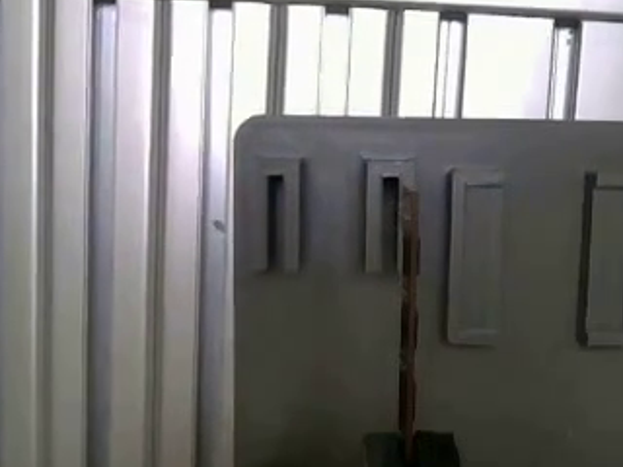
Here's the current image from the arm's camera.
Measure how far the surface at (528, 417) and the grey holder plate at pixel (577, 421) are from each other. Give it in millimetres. About 17 millimetres.
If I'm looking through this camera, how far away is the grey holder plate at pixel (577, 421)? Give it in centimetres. About 26.5 centimetres.
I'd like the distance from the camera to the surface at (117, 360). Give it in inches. About 11.0 inches.
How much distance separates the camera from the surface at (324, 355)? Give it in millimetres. About 266 millimetres.
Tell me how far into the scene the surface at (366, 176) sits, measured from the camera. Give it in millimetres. About 247 millimetres.
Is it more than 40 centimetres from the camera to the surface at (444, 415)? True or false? False.
